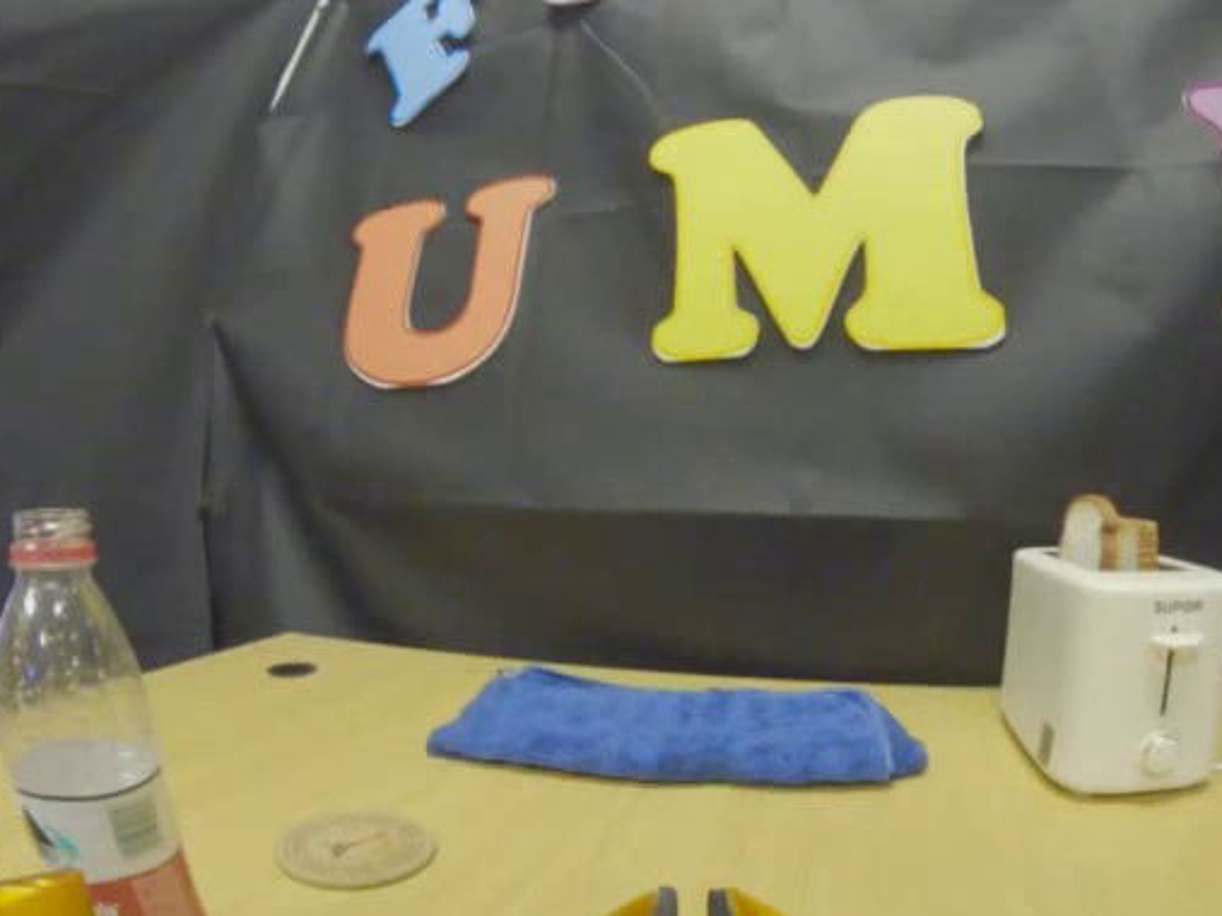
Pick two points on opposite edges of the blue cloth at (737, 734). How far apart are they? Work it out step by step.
Actual size ≈ 34.1 cm
Opposite edges: (458, 715), (923, 747)
Size in pixels = √((923 - 458)² + (747 - 715)²) = 466 px
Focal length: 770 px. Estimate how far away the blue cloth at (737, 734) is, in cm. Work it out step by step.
Depth = focal length · actual size / size in pixels = 770 · 34.1 / 466 = 56.3 cm
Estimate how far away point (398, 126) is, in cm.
88.9
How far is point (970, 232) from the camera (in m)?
0.62
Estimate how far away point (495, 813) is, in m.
0.42
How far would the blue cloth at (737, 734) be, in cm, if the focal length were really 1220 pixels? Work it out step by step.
Depth = focal length · actual size / size in pixels = 1220 · 34.1 / 466 = 89.3 cm
